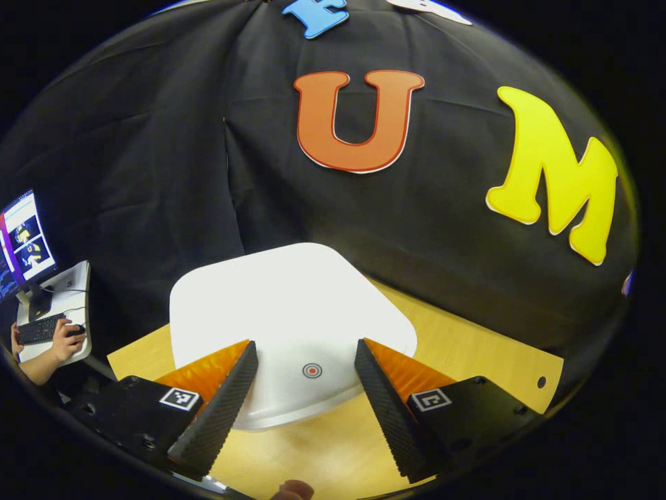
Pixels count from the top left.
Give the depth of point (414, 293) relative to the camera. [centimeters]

About 52.7 cm.

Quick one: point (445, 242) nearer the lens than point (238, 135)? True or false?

True.

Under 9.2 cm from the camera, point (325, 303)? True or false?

False.

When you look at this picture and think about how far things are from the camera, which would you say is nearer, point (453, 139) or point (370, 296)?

Point (370, 296).

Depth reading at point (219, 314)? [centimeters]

About 17.4 cm.

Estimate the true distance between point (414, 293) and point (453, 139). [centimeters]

About 40.8 cm.

